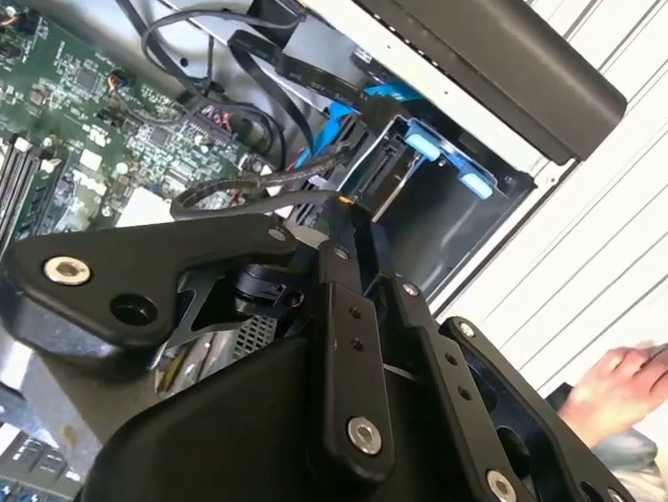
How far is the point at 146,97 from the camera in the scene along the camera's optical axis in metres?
0.301

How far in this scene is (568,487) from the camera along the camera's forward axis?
0.078m

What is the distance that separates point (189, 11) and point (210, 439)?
21.5 cm

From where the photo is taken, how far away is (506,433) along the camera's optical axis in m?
0.101

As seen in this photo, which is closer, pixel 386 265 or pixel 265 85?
pixel 386 265

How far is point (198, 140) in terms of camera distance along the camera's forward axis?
1.032 ft

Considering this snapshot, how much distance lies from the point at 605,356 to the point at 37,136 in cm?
70.8

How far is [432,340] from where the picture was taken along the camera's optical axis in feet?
0.324

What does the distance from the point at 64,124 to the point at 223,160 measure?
0.118m

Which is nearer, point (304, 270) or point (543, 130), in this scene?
point (304, 270)

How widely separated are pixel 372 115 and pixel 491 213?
9.5 centimetres

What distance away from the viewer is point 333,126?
0.750ft

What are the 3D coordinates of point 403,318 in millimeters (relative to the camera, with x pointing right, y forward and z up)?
(18, 112, -18)

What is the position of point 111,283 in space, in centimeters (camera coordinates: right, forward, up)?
(-3.8, 7.2, -0.6)

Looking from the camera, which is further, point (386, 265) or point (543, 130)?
point (543, 130)

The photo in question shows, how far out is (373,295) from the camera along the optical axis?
0.129m

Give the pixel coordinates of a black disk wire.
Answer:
(278, 178)

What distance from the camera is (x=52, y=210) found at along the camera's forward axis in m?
0.335
